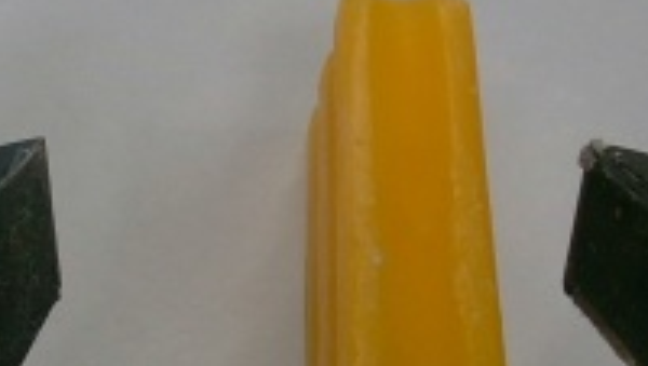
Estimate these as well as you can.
the spot at pixel (199, 283) further than 40 cm from cam
(yes/no)
no
I want to know how far the spot at pixel (21, 79) is from the camera. Give it in cm. A rough figure will do. Answer in a sentence.
Looking through the camera, the spot at pixel (21, 79) is about 21 cm away.
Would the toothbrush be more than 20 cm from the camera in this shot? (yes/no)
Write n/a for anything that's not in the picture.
n/a
